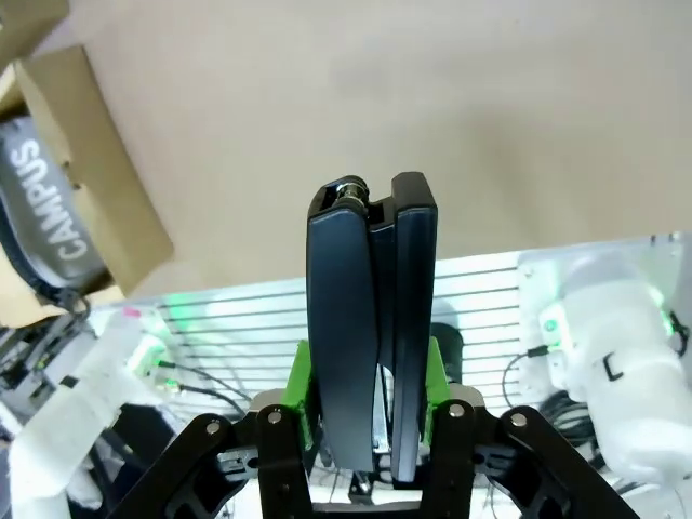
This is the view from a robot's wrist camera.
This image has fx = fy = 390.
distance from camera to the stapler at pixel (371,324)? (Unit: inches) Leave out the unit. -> 4.2
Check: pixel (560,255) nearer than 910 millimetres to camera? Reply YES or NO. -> YES
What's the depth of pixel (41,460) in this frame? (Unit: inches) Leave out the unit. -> 15.9
